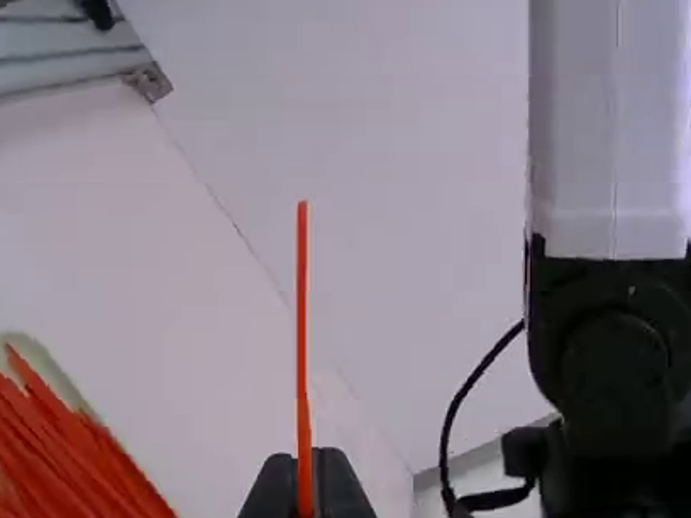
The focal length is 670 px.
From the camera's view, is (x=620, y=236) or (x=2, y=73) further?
(x=2, y=73)

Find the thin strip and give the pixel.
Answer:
[300, 337]

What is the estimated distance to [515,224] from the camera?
80.3 centimetres

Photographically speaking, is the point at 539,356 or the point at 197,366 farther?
the point at 197,366

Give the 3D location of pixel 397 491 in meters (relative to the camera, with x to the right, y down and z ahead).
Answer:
(0.066, 0.302, 0.873)

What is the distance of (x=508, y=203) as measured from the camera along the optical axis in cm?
79.6

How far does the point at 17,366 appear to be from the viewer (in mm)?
430

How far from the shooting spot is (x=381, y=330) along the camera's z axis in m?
0.871

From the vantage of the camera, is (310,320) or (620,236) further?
(310,320)

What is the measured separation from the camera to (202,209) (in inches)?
30.92

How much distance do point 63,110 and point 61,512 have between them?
392mm

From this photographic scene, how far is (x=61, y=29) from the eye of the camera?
63.9cm

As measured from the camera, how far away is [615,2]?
0.221 metres

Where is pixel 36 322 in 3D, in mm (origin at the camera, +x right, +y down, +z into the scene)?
(-224, 46, 469)

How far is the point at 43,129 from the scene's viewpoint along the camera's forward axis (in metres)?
0.590

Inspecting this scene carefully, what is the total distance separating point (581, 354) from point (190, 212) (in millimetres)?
583

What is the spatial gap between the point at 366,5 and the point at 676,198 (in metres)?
0.579

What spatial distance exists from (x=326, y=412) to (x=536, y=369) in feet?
1.887
